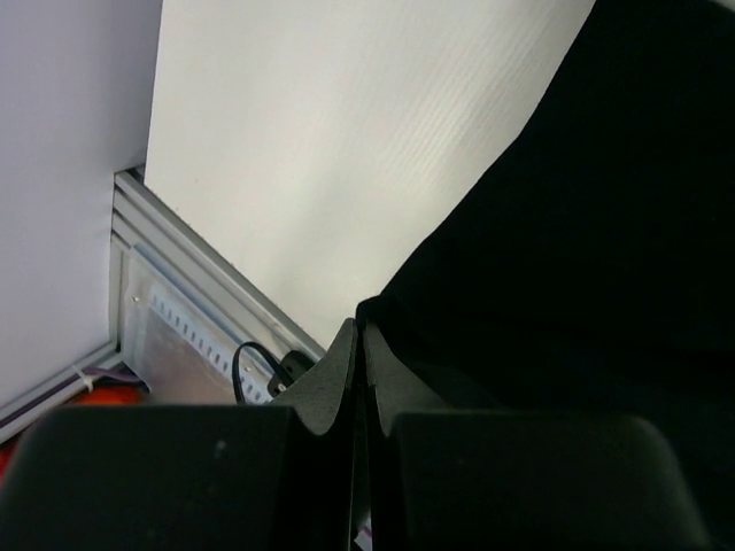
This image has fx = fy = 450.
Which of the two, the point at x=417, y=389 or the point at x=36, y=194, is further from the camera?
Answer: the point at x=36, y=194
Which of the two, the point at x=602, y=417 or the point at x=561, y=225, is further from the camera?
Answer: the point at x=561, y=225
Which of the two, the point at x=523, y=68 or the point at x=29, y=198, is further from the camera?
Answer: the point at x=29, y=198
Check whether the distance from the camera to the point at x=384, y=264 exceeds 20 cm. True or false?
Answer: true
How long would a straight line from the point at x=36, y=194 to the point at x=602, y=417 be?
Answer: about 42.3 cm
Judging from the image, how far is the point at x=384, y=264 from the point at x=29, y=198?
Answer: about 28.4 cm
